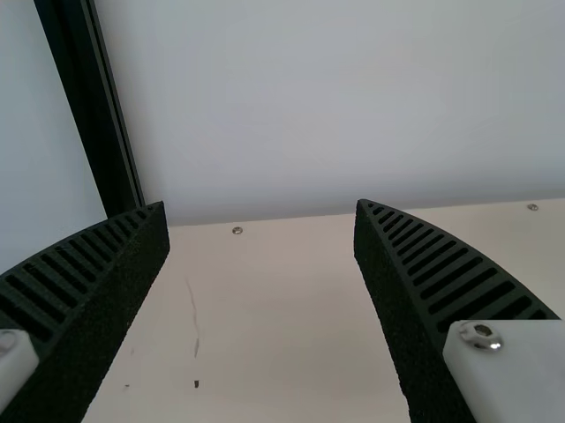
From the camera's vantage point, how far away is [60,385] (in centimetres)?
7.2

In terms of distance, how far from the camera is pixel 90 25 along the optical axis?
0.34 meters

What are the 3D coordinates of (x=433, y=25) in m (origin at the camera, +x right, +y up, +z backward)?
(0.181, 0.216, -0.408)

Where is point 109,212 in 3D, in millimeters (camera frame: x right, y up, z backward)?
(-225, -9, -446)

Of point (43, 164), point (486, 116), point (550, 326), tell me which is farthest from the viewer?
point (486, 116)

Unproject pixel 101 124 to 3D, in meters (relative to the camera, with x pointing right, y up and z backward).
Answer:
(-0.204, 0.092, -0.385)

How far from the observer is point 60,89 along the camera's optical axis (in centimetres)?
39.7

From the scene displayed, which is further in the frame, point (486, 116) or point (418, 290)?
point (486, 116)

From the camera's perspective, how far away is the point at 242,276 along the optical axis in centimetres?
39.3

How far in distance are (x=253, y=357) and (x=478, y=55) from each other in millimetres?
446

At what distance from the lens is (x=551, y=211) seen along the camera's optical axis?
503 mm

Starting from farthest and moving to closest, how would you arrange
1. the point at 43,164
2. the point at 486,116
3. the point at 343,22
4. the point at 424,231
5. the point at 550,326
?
the point at 486,116, the point at 43,164, the point at 343,22, the point at 424,231, the point at 550,326

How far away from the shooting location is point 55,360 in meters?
0.07

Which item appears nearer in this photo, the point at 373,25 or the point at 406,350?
the point at 406,350

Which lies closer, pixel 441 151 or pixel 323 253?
pixel 323 253

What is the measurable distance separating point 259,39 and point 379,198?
29.3cm

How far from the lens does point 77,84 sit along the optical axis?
0.36 metres

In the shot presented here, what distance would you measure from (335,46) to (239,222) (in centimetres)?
25.5

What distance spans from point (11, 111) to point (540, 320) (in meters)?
0.52

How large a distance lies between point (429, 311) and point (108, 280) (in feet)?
0.27

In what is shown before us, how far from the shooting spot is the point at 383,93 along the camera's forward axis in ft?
1.47

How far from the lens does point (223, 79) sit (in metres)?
0.42

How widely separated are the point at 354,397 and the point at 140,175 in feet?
1.23
